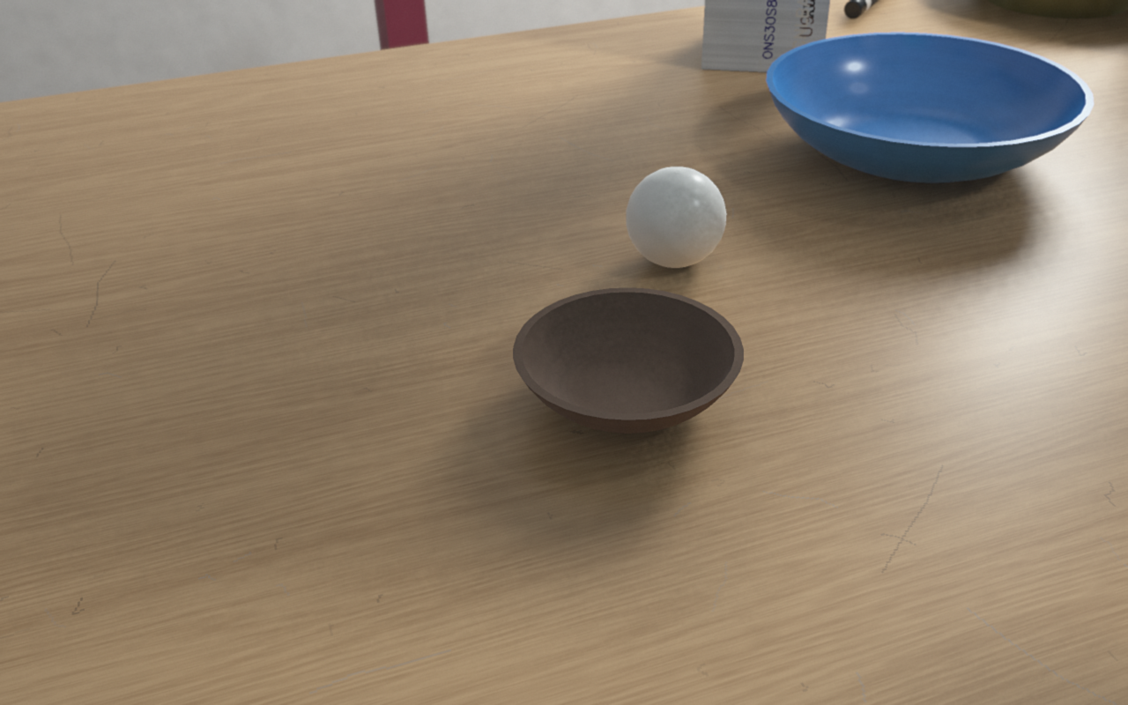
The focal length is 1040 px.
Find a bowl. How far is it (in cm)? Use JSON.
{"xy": [627, 358], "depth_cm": 36.4}
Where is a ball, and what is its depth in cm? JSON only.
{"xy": [676, 217], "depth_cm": 39.5}
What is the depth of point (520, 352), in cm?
34.1
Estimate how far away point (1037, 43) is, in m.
0.627
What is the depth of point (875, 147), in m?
0.440
